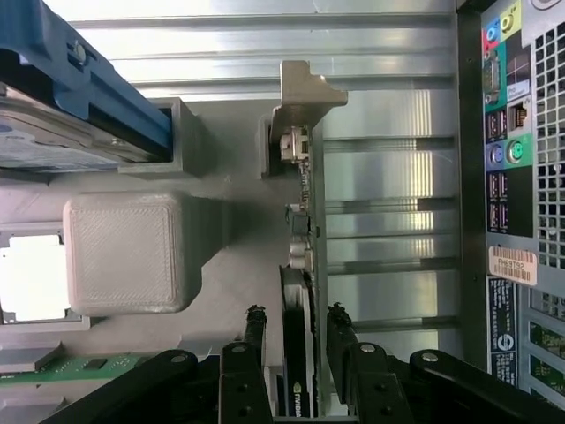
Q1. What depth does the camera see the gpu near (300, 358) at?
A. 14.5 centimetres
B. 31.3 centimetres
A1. A

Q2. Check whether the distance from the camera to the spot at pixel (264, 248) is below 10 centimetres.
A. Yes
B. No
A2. B

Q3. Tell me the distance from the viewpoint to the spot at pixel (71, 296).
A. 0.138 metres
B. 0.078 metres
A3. B

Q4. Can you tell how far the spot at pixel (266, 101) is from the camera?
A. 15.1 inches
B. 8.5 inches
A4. B

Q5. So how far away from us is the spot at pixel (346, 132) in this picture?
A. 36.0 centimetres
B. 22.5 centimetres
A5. B

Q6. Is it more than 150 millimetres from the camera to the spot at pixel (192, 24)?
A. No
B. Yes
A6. B

